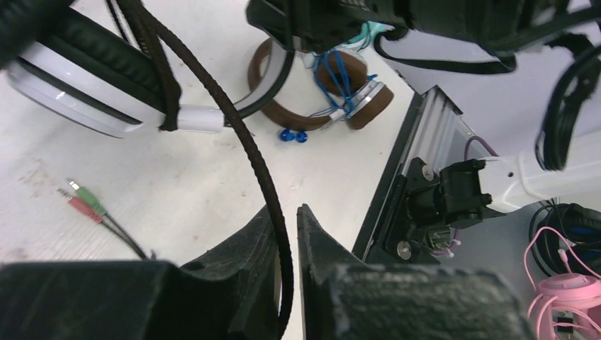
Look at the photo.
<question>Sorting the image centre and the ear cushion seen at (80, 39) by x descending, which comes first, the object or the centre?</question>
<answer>the centre</answer>
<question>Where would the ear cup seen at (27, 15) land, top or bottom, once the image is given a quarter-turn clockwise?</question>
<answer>top</answer>
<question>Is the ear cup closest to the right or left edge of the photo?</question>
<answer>left</answer>
